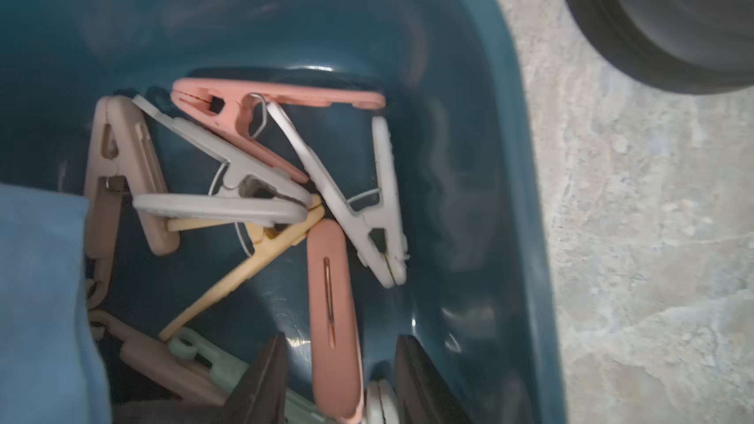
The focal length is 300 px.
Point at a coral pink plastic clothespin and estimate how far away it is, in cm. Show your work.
Position in the image: (334, 333)
Edge pixels: (310, 324), (356, 322)
Size in pixels = sqrt((356 - 310)^2 + (324 - 322)^2) = 46 px
Real size: about 1.6 cm
Depth = focal length * real size / size in pixels = 300 * 1.6 / 46 = 10.4 cm
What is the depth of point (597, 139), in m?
0.119
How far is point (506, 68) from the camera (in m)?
0.054
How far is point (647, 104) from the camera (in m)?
0.118
